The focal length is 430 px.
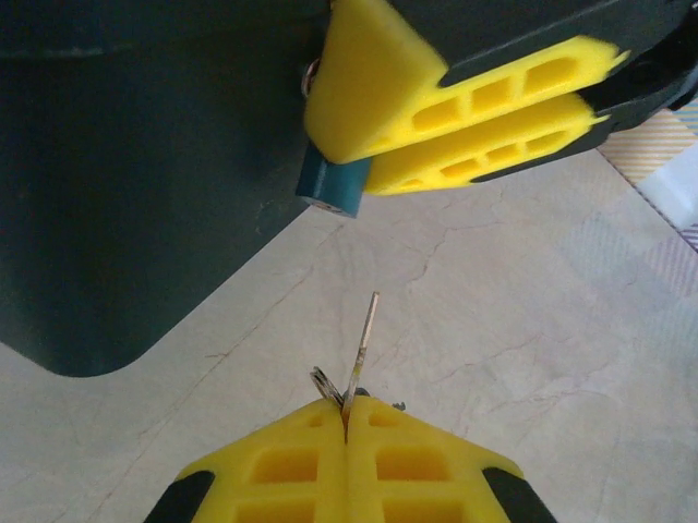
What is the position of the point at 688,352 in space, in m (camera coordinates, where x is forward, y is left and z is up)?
(0.352, -0.287, -0.074)

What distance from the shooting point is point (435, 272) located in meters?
0.242

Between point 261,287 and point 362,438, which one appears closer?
point 362,438

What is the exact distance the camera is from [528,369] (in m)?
0.236

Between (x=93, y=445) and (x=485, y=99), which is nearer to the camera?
(x=485, y=99)

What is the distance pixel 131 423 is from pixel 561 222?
0.357 meters

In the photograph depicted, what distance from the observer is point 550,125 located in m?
0.103

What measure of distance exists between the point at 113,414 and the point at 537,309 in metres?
0.243

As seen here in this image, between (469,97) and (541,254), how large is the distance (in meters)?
0.262

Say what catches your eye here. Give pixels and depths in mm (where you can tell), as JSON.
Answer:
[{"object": "key", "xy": [366, 338]}, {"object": "padlock", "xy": [334, 186], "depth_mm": 109}, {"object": "dark box", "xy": [131, 185]}]

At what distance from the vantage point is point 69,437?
11.9 centimetres

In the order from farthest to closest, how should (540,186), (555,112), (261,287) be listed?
1. (540,186)
2. (261,287)
3. (555,112)

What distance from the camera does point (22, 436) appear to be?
114 millimetres

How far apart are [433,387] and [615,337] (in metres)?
0.191

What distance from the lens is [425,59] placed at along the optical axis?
0.257ft

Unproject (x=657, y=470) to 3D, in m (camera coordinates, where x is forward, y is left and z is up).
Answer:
(0.244, -0.181, -0.119)

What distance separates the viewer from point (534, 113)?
0.331 ft

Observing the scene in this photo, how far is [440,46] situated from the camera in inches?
3.07
